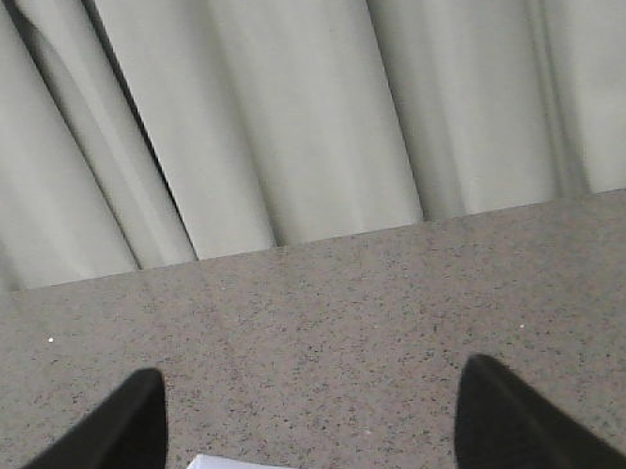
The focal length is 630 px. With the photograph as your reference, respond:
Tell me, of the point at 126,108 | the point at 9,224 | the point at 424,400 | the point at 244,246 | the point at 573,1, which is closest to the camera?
the point at 424,400

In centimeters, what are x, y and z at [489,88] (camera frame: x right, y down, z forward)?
(16.7, -13.9, 59.8)

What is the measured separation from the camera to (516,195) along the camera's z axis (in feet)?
2.118

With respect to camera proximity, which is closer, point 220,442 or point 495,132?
point 220,442

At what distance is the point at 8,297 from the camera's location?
0.763 m

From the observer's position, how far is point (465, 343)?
18.79 inches

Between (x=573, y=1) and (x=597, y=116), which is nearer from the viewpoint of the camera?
(x=573, y=1)

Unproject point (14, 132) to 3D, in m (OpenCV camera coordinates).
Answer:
(-0.318, -0.108, 0.676)

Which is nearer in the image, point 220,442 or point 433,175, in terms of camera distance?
point 220,442

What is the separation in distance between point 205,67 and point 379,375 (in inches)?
13.84

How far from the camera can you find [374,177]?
648 millimetres

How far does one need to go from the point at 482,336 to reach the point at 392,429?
0.111 metres

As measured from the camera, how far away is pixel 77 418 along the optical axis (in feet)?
1.706

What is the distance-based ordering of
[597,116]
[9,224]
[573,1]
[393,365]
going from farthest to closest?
[9,224] > [597,116] > [573,1] > [393,365]

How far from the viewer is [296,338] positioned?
21.25 inches

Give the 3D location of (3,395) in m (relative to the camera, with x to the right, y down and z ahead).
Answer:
(-0.282, 0.146, 0.577)

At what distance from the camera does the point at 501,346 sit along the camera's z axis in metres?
0.466

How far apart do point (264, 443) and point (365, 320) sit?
145 millimetres

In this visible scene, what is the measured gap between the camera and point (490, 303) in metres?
0.513

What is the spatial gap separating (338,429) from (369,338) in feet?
0.324

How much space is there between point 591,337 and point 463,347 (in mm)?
89

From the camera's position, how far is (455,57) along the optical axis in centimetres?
58.8

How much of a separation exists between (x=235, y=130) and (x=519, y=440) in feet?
1.975
